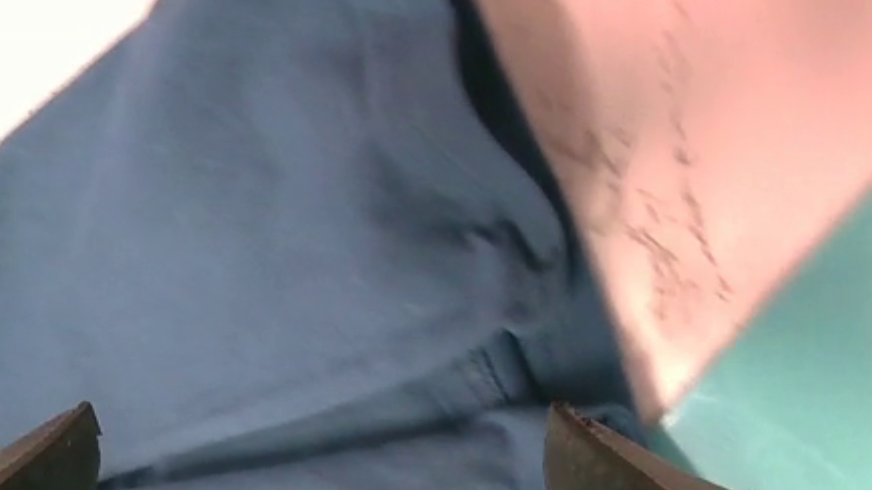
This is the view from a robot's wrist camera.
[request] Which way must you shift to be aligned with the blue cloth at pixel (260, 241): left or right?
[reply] For the blue cloth at pixel (260, 241), it's left.
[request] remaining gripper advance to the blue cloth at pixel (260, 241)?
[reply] About 7.5 centimetres.
